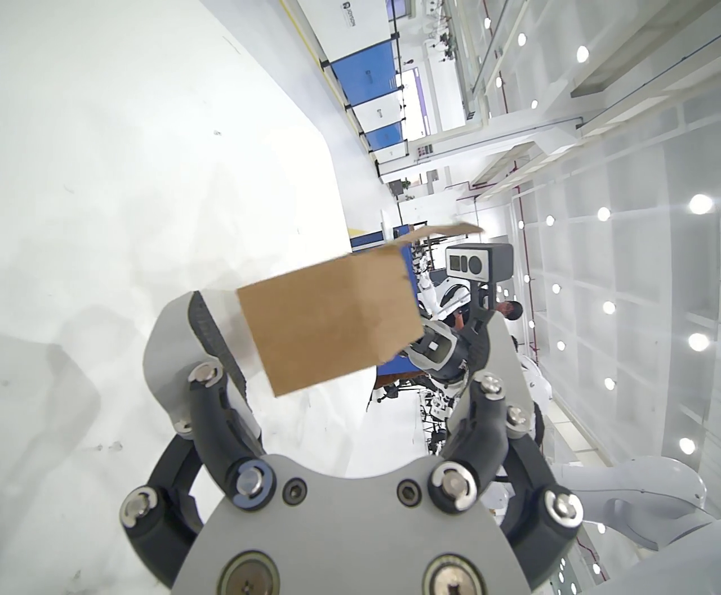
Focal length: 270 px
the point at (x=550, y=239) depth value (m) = 5.355
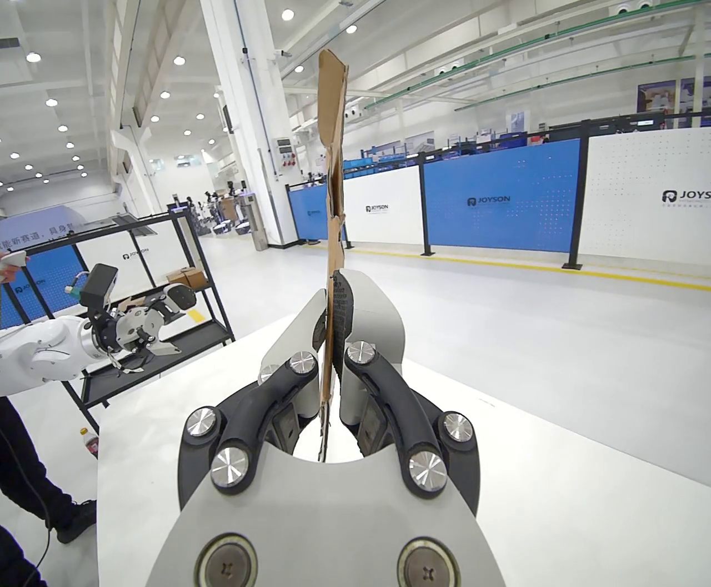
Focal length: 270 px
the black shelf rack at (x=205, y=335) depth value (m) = 1.589
